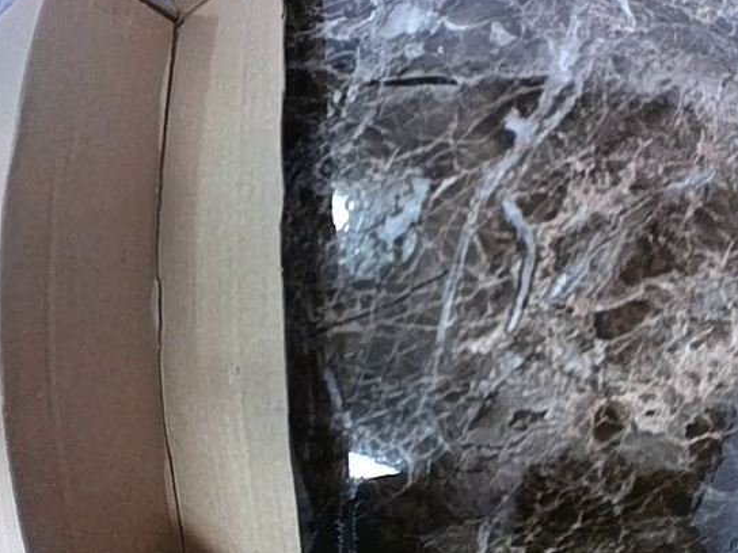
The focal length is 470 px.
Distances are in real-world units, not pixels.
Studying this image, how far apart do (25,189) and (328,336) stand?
7.8cm

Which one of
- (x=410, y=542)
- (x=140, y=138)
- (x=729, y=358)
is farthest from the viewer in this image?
(x=140, y=138)

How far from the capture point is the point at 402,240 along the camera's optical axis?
0.098 meters

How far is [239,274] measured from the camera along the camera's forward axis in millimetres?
104

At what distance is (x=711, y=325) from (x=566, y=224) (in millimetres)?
35

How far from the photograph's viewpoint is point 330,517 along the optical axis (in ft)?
0.279

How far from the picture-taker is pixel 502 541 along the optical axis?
0.271ft

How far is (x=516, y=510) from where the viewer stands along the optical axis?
83 millimetres

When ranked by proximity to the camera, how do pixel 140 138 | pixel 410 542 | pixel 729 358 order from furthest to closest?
pixel 140 138
pixel 410 542
pixel 729 358

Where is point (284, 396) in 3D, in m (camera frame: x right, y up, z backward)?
(-0.018, -0.026, -0.097)

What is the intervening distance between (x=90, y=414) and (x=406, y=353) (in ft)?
0.244

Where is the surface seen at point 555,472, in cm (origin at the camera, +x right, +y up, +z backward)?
(3.7, -3.8, -8.1)

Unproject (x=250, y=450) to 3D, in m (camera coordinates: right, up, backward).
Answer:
(-0.027, -0.040, -0.098)

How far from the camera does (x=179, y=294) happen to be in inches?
4.35

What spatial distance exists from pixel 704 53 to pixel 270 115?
0.101 meters

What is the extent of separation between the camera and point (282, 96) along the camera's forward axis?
104 millimetres

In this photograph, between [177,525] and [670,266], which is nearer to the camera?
[670,266]

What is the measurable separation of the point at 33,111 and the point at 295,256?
73mm

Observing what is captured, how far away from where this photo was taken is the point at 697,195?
0.075 meters

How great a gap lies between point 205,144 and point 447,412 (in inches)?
3.45

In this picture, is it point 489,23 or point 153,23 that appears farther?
point 153,23

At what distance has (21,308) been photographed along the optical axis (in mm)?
80
